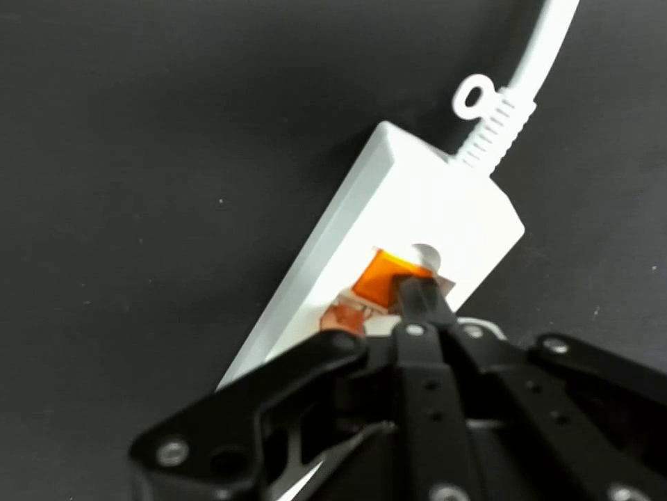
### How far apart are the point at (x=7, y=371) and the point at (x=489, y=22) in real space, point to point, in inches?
10.0 in

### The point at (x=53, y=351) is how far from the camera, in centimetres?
23.2 cm

